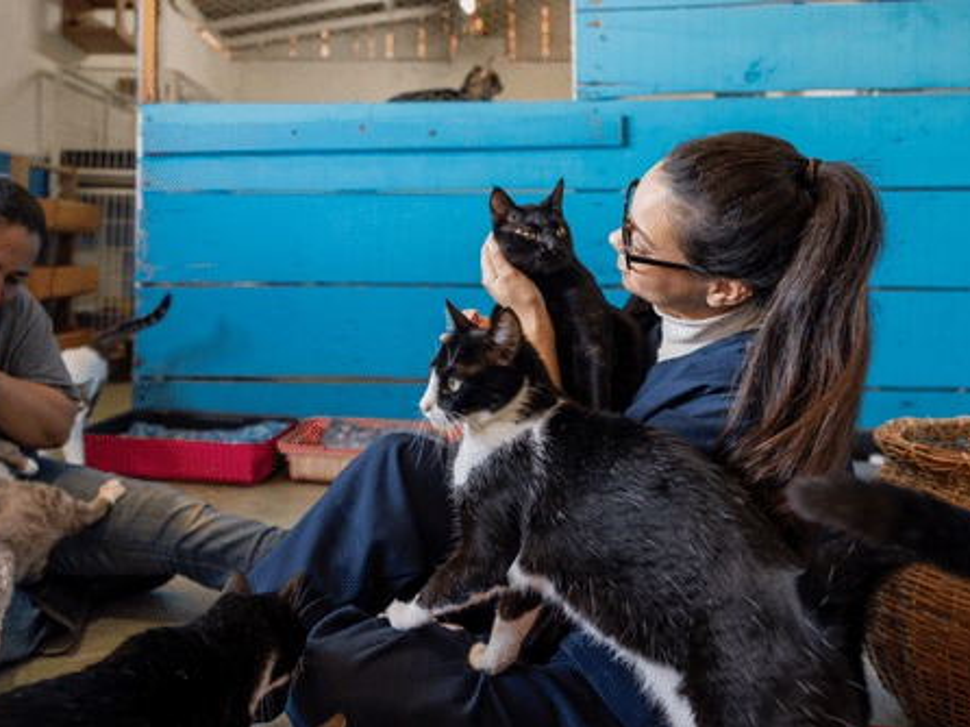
Operator: distance the black cat located at (573, 303) and the eyeglasses located at (629, 240)
Reply in plain English.
Robot: It's about 29 centimeters.
Operator: Estimate the distance from the camera to the eyeglasses. Reply in plain English.
Robot: Depth: 111 centimeters.
